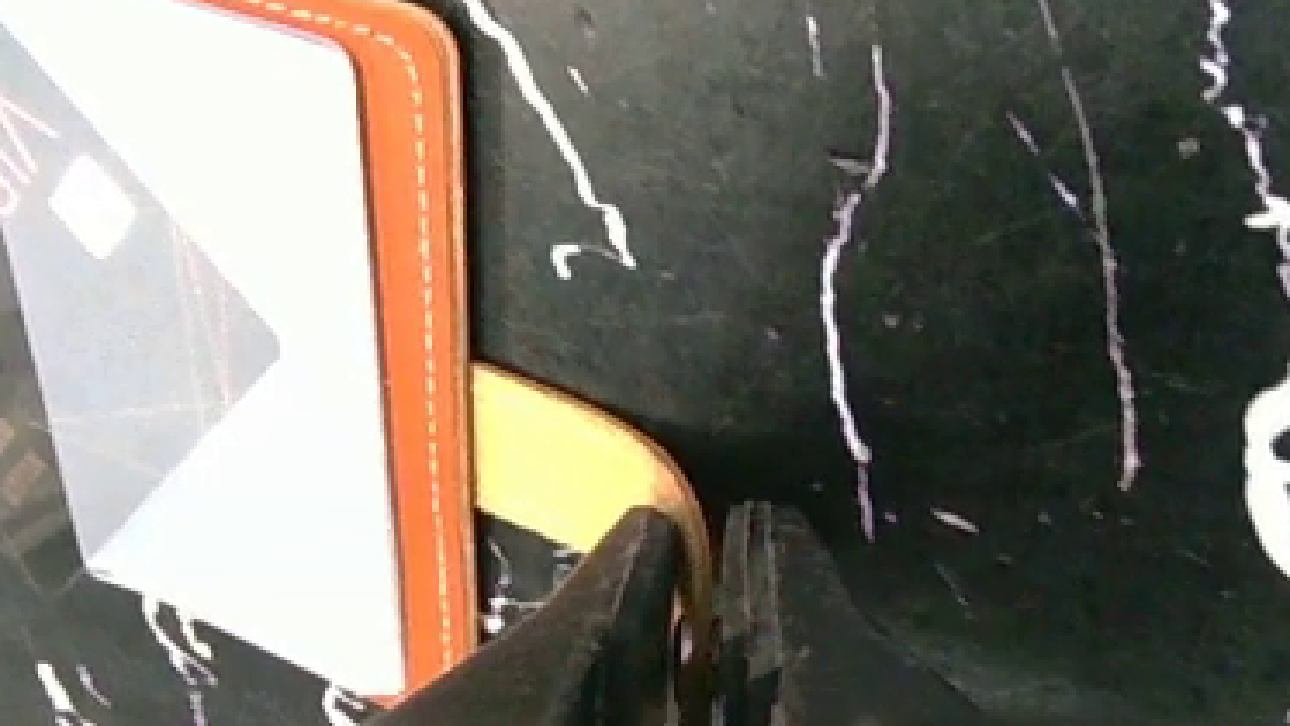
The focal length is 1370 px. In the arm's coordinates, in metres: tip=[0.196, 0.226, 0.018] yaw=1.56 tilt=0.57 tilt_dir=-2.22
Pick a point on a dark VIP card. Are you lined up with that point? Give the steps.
Dark VIP card: pixel (15, 309)
Spot straight below the gripper: (715, 511)
Error right in the picture ≈ -0.100 m
Error up in the picture ≈ 0.005 m
Picture right, in the arm's axes = (cos(yaw), sin(yaw)) = (cos(1.56), sin(1.56)) = (0.011, 1.000)
Picture up, in the arm's axes = (-sin(yaw), cos(yaw)) = (-1.000, 0.011)
Move = error right · picture right + error up · picture up = -0.100 · (0.011, 1.000) + 0.005 · (-1.000, 0.011) = (-0.006, -0.100) m
Target = tip + move = (0.196, 0.226) + (-0.006, -0.100) = (0.190, 0.126) m
Distance to move = √((-0.006)² + (-0.100)²) = 0.100 m
Lined up (within 0.02 m)? 0.100 ≥ 0.02, so no
